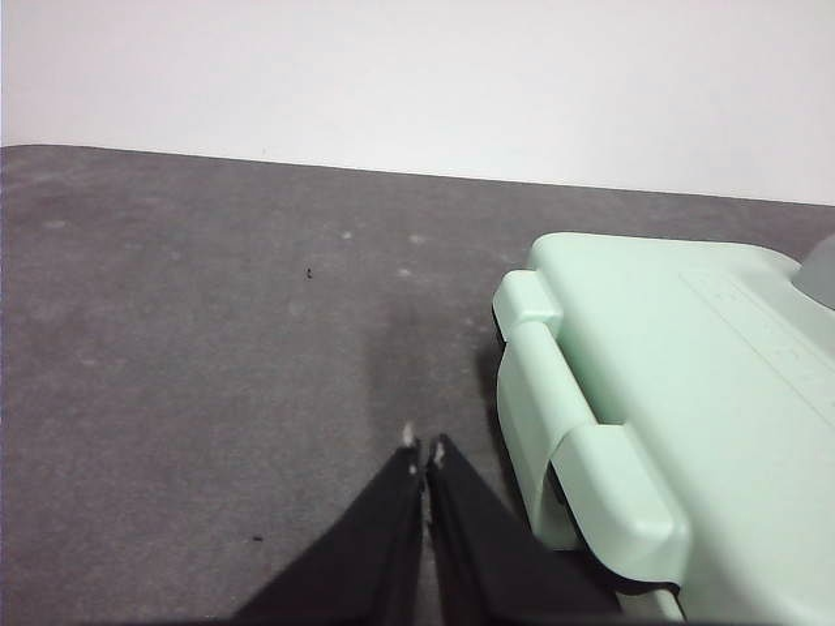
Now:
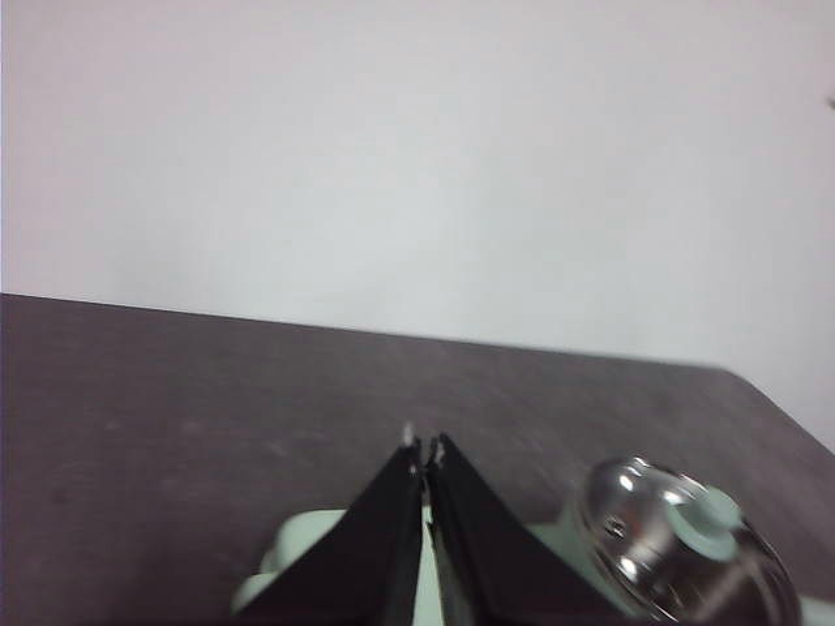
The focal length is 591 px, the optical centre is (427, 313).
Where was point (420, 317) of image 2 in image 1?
[637, 163]
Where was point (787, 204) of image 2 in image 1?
out of view
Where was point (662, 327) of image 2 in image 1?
out of view
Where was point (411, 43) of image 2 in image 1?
out of view
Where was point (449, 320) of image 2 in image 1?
[671, 165]
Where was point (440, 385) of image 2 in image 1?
[670, 221]
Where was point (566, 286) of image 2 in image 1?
[817, 110]
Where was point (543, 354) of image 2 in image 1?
[791, 203]
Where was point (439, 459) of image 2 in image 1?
on the gripper
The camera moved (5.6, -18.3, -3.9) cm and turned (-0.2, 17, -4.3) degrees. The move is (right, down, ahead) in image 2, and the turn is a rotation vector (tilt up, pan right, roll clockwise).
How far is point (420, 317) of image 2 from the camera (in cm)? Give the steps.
Match in image 1: (637, 163)
Lens distortion: small
With the camera's turn undone = (637, 163) rotated by (0.2, -17, 4.3) degrees = (464, 179)
Disparity in y = 179 - 317 = -138 px
Pixels from centre = 179 - 313 = -134 px
Depth = (focal length * move down - pixels from centre * move ahead) / disparity = (591 * (-18.3) - (-134) * (-3.9)) / (-138) = (-10815.3 - 522.6) / (-138) = -11337.9 / (-138) = 82.2 cm
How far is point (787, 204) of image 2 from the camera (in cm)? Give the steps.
Match in image 1: out of view, so can't triangulate
Depth by eye ≈ 91.8 cm
